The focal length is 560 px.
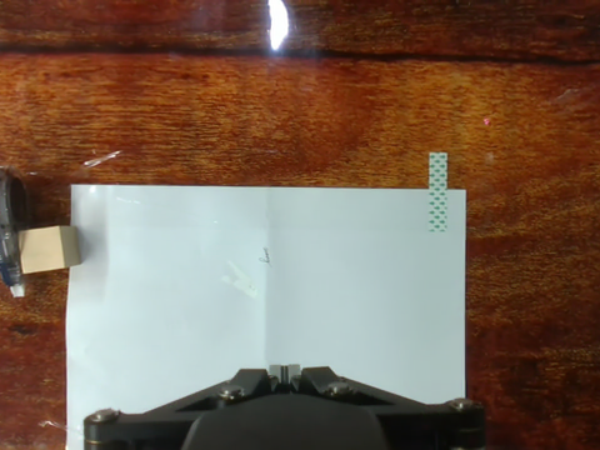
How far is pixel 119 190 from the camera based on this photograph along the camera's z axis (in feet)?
1.399

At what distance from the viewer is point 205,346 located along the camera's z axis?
427 mm

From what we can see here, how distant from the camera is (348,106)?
1.398ft

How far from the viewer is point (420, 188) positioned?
426 millimetres

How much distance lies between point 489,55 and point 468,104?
4.0 centimetres

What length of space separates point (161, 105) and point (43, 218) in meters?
0.124

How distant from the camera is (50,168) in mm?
427

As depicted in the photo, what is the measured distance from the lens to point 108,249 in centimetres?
42.7

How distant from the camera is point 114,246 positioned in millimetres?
427

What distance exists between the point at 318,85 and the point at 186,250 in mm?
159

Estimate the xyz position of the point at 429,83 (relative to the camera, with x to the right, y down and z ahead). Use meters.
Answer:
(0.097, -0.107, 0.426)

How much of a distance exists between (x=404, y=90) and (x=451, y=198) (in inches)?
3.48

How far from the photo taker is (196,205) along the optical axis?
426 mm

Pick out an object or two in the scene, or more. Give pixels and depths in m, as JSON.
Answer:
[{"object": "tape", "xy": [4, 229], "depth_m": 0.388}, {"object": "little tan wooden cube", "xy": [49, 246], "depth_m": 0.396}]

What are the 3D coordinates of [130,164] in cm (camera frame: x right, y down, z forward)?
(-12.8, -4.6, 42.7)
